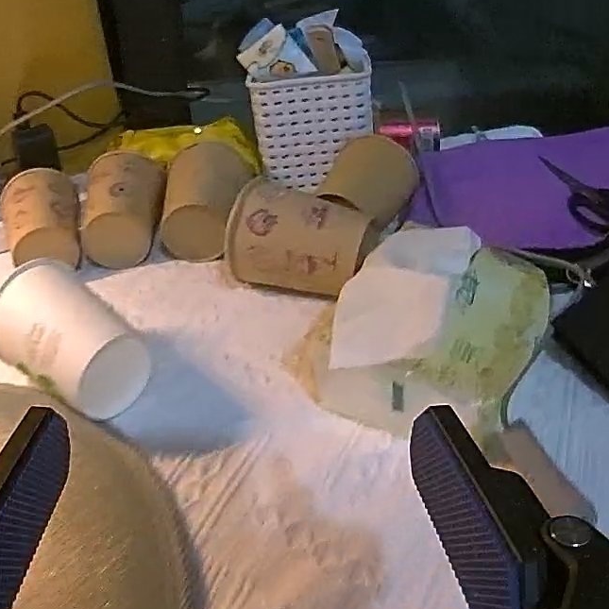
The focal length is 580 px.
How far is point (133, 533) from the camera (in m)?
0.24
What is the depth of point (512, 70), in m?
0.72
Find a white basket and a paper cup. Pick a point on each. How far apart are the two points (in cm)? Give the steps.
White basket: pixel (302, 115), depth ≈ 45.8 cm
Paper cup: pixel (50, 328), depth ≈ 29.4 cm
Difference across the image ≈ 21.3 cm
Depth difference = 45.8 − 29.4 = 16.4 cm
Total distance = √(difference across the image² + depth difference²) = √(21.3² + 16.4²) = 26.9 cm
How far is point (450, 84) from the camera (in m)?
0.70
